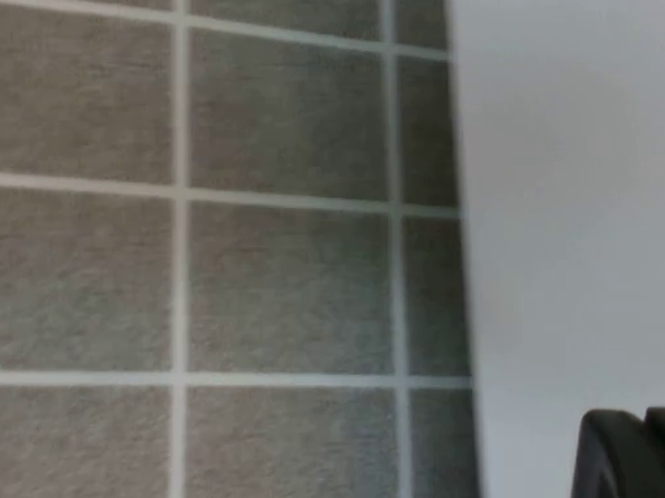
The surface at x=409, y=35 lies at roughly 22.9 centimetres from the camera.
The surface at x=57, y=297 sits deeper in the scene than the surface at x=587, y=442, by 7.7 centimetres.
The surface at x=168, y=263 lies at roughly 19.3 centimetres from the camera.
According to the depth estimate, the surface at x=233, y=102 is 20.9 centimetres from the camera.
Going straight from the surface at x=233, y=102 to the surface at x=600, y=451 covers 14.0 centimetres.
